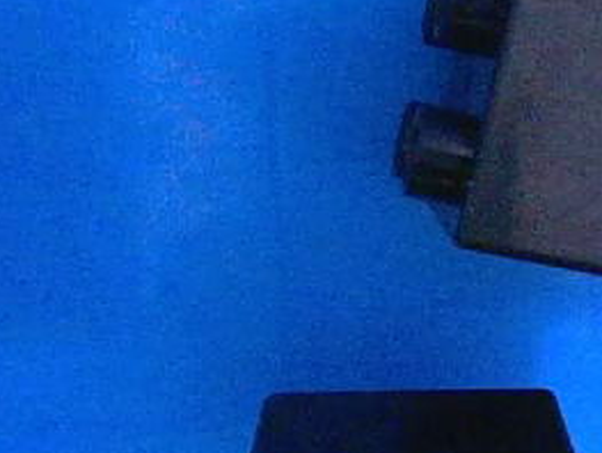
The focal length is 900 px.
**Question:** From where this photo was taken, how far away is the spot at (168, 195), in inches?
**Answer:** Approximately 4.6 inches.

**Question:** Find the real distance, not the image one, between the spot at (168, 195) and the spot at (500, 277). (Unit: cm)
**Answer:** Approximately 4.4 centimetres.

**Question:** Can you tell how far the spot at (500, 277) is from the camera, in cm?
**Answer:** Approximately 11.7 centimetres.

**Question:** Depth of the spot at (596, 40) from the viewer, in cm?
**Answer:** Approximately 8.3 centimetres.

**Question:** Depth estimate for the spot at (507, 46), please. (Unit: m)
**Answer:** Approximately 0.084 metres.

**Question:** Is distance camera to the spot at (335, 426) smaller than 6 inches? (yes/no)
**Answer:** Yes.

